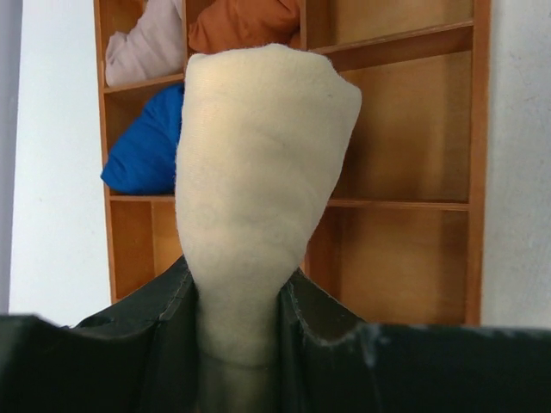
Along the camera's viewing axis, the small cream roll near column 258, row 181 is 9.6 cm out.
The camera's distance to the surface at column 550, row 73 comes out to 20.2 cm.
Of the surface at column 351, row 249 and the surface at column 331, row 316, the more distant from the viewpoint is the surface at column 351, row 249.
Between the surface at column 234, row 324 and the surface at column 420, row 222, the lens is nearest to the surface at column 234, row 324.
